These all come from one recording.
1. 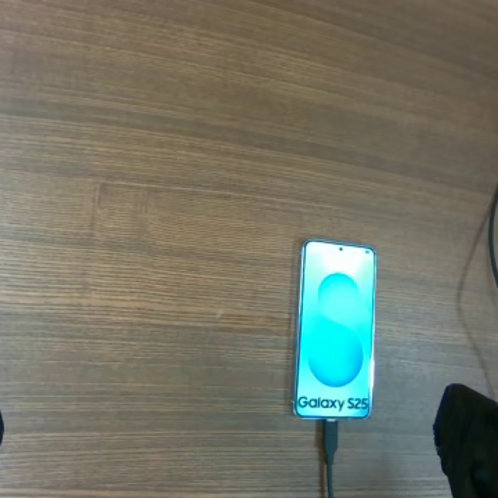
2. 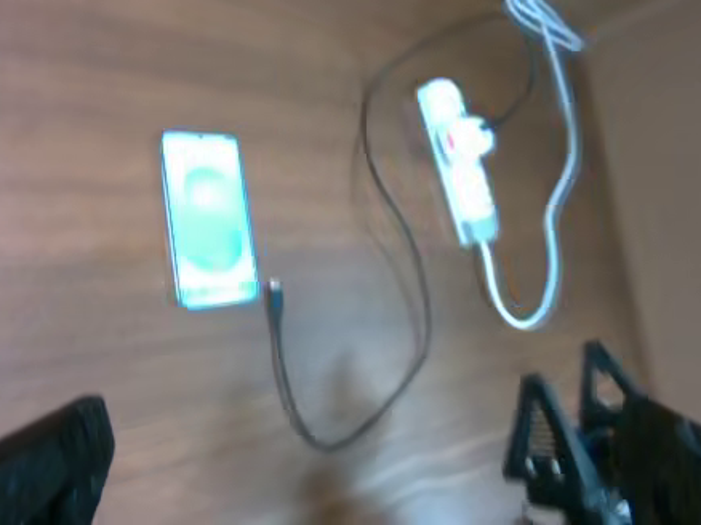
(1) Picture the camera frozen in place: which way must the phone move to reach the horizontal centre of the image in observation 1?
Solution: Left.
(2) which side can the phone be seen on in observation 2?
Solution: Left.
